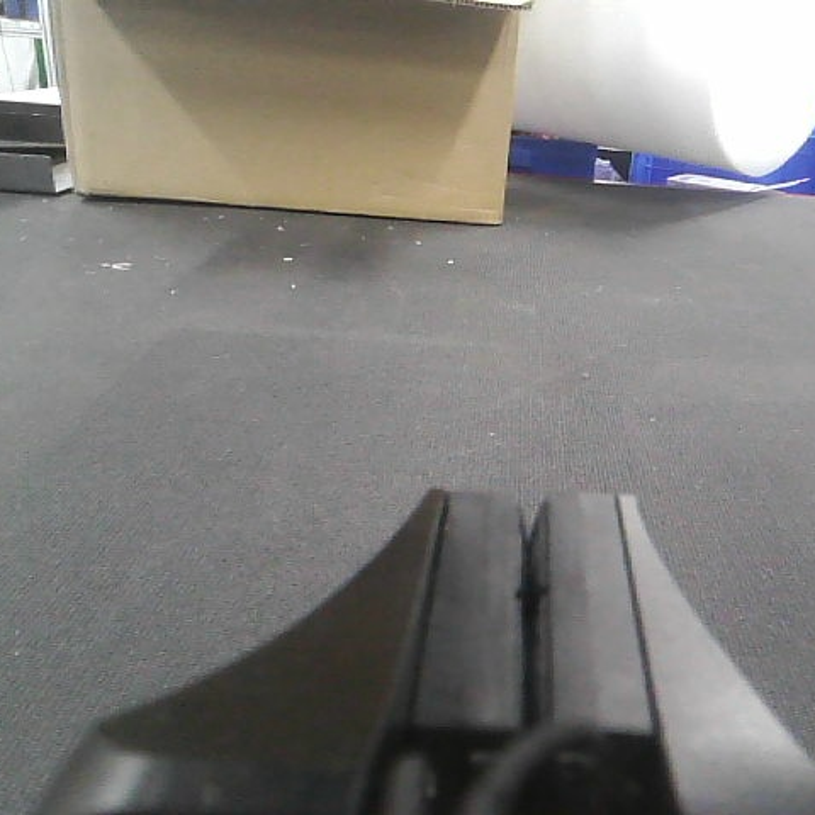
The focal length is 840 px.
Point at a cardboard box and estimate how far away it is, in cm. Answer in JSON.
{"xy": [333, 106], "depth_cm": 87.2}
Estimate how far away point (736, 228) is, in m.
1.025
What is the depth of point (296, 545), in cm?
34.8
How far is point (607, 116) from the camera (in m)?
1.083
